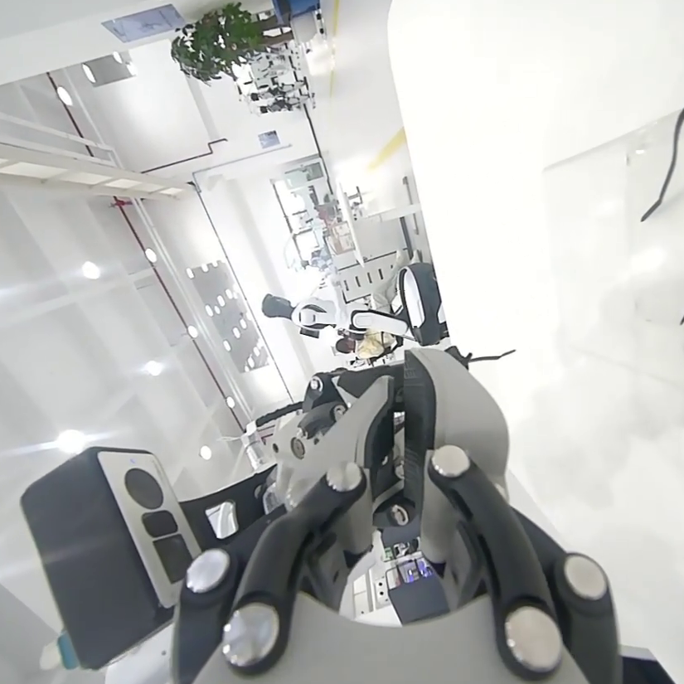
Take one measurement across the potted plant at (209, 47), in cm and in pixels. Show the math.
Actual size: about 108.9 cm
Edge pixels: (179, 64), (264, 18)
Apparent size = sqrt((264 - 179)^2 + (64 - 18)^2) = 97 px
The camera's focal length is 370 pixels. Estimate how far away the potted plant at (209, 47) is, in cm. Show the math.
Distance from the camera = focal length * actual size / apparent size = 370 * 108.9 / 97 = 415.4 cm
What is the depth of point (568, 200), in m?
0.231
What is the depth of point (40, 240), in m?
4.637
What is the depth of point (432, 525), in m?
0.092
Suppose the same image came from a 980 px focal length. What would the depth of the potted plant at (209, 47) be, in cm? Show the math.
Distance from the camera = focal length * actual size / apparent size = 980 * 108.9 / 97 = 1100.2 cm
